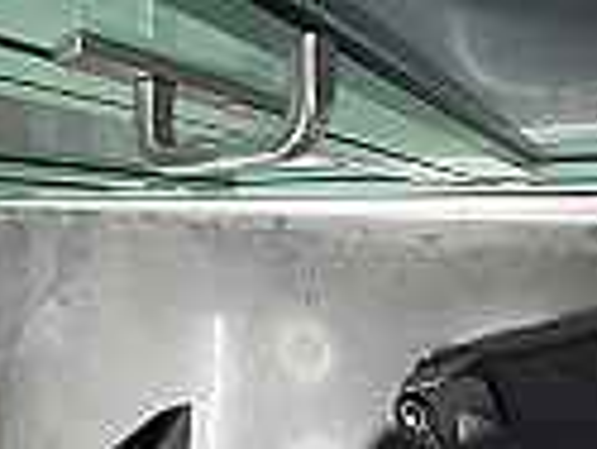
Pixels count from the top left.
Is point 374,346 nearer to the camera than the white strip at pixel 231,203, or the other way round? point 374,346
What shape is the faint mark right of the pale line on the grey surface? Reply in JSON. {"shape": "ring"}
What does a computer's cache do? A cache keeps often-used data close at hand so it can be fetched faster.
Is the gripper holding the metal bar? No, the gripper isn't holding it.
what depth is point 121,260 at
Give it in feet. 7.3
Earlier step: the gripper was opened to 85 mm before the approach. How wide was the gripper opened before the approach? The gripper was opened to 85 mm.
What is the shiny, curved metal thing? It looks like a metal handle.
